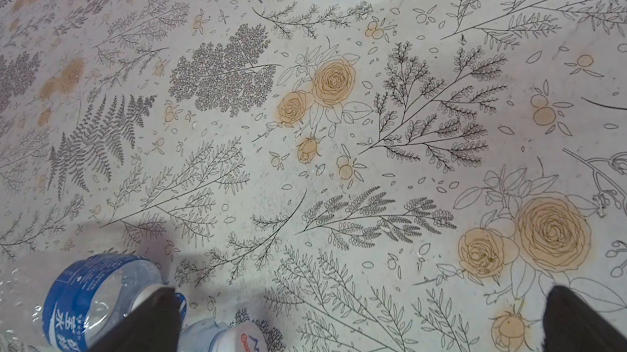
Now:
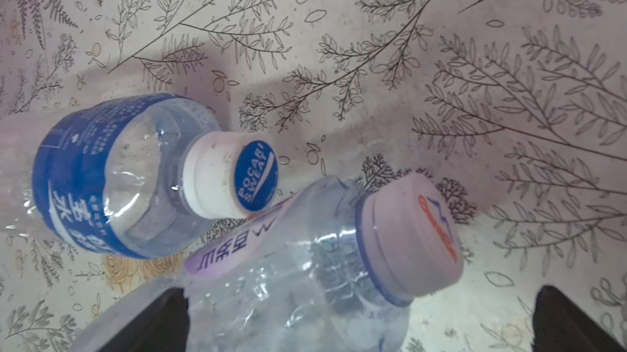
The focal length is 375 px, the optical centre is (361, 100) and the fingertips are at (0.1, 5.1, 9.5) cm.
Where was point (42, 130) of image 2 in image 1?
[57, 269]
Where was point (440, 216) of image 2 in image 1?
[255, 347]
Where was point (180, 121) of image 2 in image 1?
[138, 272]
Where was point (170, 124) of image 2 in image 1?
[132, 273]
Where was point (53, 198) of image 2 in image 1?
[55, 313]
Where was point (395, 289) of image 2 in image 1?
out of view
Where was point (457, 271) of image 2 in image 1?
out of view
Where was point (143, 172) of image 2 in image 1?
[111, 303]
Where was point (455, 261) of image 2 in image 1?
out of view
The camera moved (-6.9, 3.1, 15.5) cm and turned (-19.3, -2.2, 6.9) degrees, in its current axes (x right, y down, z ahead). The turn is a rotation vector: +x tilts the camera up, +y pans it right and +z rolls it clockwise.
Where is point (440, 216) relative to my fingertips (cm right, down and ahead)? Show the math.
Match in image 1: (255, 347)
Lens distortion: small
With the camera's turn undone = (255, 347) rotated by (19.3, 2.2, -6.9) degrees = (303, 201)
Parallax in x = 303 - 440 = -137 px
Pixels from centre = 303 - 361 = -58 px
Depth = (focal length × move right - pixels from centre × move ahead) / parallax = (375 × (-6.9) - (-58) × 15.5) / (-137) = (-2587.5 - (-899)) / (-137) = -1688.5 / (-137) = 12.3 cm
Right of the camera ≈ 2.6 cm
Down from the camera ≈ 3.6 cm
From the fingertips = (right, down, depth) - fingertips = (2.6, 3.6, 12.3) - (0.1, 5.1, 9.5) = (2.5, -1.5, 2.8) cm
Between the fingers? no
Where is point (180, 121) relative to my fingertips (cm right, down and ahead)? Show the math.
Match in image 1: (138, 272)
Lens distortion: small, but non-square pixels can throw off triangulation
Depth by eye ≈ 15.4 cm
Right of the camera = (x - centre x) × depth / focal length = (180 - 361) × 15.4 / 375 = -7.4 cm
Down from the camera = (y - centre y) × depth / focal length = (121 - 100) × 15.4 / 375 = 0.9 cm
From the fingertips = (right, down, depth) - fingertips = (-7.4, 0.9, 15.4) - (0.1, 5.1, 9.5) = (-7.5, -4.2, 5.9) cm
Between the fingers? no
